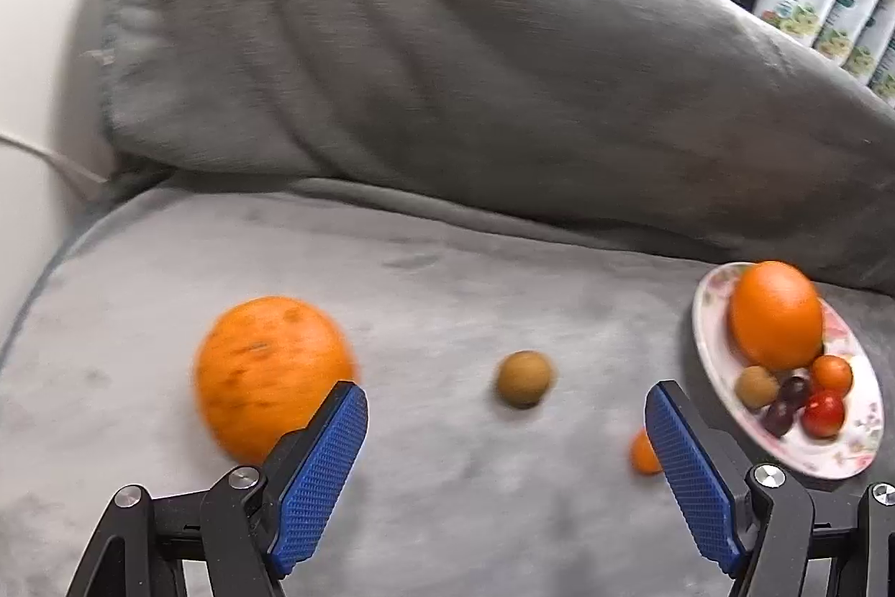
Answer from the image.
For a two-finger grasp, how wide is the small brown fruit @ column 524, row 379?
26 millimetres

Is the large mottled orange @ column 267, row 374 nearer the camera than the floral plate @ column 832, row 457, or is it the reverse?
the large mottled orange

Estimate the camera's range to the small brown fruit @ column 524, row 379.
206 millimetres

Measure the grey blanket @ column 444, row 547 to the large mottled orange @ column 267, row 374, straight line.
100 millimetres

